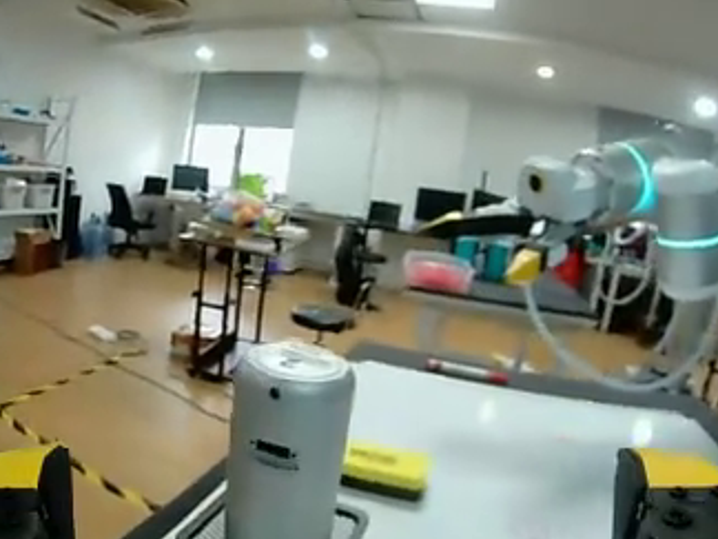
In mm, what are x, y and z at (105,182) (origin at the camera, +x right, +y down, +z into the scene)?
(-2889, -966, 4731)

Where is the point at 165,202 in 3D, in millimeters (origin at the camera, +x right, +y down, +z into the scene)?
(-2277, -770, 5151)

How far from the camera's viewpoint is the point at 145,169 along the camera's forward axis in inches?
205.30

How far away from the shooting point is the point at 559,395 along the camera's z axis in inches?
27.30

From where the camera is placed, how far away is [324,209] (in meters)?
5.07

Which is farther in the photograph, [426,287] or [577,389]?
[426,287]

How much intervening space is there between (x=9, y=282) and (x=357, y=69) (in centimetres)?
408.4

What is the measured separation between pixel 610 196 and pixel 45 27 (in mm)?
5122

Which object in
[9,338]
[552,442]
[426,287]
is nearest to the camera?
[552,442]

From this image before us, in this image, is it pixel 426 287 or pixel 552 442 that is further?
pixel 426 287

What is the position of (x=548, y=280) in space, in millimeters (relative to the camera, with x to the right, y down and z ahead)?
(948, 61, 2220)

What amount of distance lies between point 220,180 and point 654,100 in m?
4.99

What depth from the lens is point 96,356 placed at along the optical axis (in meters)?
2.28

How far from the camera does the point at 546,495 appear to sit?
414 mm

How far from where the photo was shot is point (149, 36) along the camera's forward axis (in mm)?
4087

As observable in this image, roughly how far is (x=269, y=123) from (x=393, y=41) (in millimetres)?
1825

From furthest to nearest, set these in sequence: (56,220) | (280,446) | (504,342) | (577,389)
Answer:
(56,220)
(504,342)
(577,389)
(280,446)

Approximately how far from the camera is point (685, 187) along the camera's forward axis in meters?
0.47

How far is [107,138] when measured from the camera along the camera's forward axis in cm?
462.5

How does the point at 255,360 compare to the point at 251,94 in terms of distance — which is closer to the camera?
the point at 255,360

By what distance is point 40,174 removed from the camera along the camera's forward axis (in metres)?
3.91

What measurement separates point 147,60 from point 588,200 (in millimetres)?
5674

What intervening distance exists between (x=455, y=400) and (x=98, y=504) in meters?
1.25
